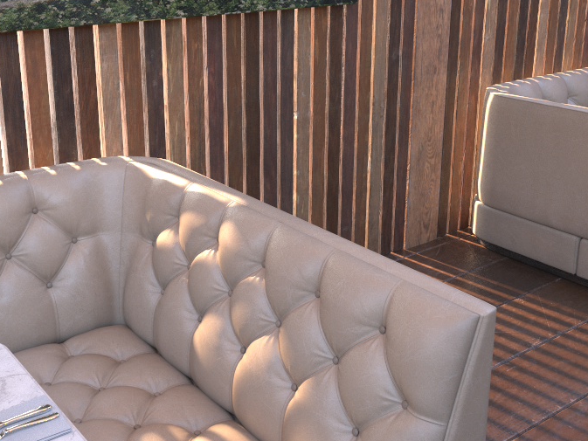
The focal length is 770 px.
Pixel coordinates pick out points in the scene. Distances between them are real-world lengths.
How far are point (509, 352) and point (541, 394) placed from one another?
0.98 ft

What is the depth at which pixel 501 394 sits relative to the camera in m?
3.00

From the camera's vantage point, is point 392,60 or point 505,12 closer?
point 392,60

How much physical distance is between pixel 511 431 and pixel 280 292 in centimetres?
115

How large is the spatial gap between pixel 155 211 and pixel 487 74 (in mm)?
2409

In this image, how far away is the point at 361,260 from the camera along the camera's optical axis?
2.01m

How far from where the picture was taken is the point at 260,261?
89.4 inches

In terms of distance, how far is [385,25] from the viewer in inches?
147

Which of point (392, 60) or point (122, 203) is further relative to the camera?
point (392, 60)

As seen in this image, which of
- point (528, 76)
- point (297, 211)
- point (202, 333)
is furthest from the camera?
point (528, 76)

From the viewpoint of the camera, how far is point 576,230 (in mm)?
3812

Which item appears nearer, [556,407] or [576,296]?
[556,407]

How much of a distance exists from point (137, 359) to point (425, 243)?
2209 millimetres

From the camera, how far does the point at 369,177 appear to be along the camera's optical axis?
3.97 m

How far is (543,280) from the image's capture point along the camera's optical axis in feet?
12.9

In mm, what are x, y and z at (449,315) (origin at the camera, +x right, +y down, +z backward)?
(342, 208, -1760)

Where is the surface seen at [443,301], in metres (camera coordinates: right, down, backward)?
(0.34, 0.18, -1.80)

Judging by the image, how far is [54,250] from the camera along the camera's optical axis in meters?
2.65

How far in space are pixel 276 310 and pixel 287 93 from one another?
153 cm

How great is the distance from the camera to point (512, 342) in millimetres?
3362

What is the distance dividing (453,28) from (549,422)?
2084 mm

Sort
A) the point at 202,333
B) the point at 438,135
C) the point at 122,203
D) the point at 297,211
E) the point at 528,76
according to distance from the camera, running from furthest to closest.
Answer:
the point at 528,76 → the point at 438,135 → the point at 297,211 → the point at 122,203 → the point at 202,333

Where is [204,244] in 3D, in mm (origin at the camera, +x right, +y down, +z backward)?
(-287, 75, -2462)
